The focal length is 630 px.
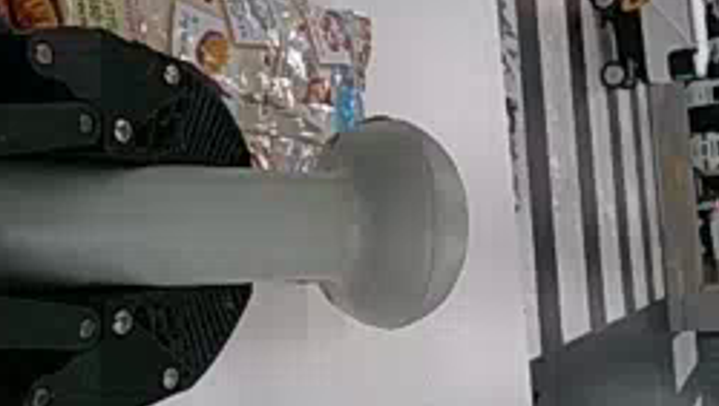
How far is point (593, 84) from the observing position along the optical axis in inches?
163.10

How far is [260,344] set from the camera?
34.7 cm

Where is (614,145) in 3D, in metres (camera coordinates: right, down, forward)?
(1.910, -0.433, 4.486)

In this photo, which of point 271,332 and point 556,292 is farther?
point 556,292

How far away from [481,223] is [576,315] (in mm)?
2988

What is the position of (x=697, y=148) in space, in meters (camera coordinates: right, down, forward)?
(4.728, -0.773, 8.205)

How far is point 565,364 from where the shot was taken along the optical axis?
3.073 metres

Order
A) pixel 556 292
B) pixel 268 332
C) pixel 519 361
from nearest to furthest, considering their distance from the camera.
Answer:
pixel 268 332
pixel 519 361
pixel 556 292

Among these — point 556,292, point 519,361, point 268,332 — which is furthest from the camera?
point 556,292

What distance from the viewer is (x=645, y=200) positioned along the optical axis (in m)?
5.334

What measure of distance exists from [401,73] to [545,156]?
2.786 m

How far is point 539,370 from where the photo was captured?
2754 millimetres

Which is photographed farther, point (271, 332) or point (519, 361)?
point (519, 361)

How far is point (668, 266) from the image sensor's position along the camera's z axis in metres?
6.000

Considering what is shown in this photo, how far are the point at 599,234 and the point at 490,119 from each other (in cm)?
353.9

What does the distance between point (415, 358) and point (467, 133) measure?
8.86 inches

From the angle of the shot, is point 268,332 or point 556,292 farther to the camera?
point 556,292

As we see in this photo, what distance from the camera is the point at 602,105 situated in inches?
169.57

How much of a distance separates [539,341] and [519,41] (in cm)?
142.9

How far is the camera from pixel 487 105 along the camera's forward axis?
63.4cm

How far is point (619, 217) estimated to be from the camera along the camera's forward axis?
4445 mm

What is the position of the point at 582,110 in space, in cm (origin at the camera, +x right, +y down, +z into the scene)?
(141.8, -58.6, 383.2)

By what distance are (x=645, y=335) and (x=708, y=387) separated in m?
4.566
